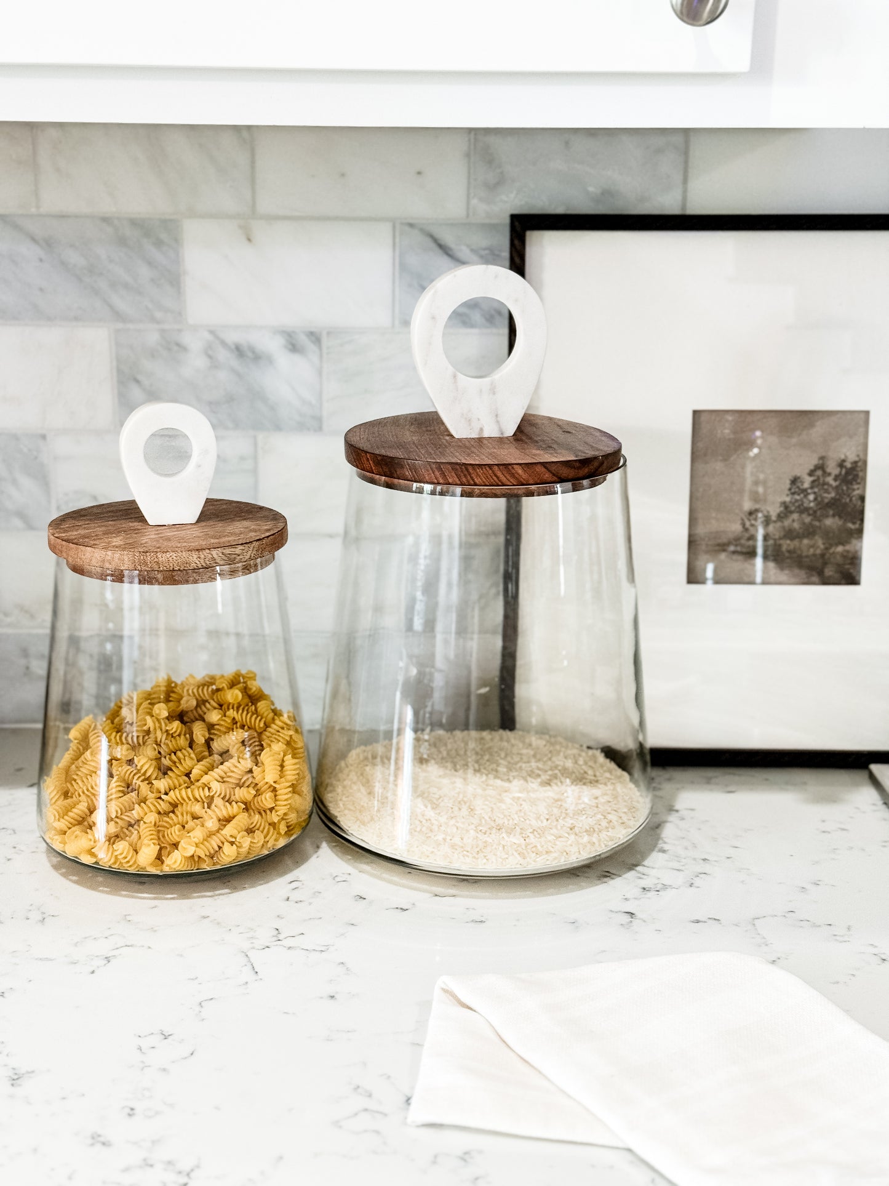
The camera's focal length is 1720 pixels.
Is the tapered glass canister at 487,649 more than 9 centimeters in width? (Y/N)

Y

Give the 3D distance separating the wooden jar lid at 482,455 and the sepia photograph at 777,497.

29 centimeters

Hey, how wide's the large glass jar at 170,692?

15 centimeters

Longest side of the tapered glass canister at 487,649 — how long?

39 centimeters

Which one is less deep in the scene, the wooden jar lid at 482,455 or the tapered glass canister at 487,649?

the wooden jar lid

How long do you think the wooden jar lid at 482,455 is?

16 centimeters

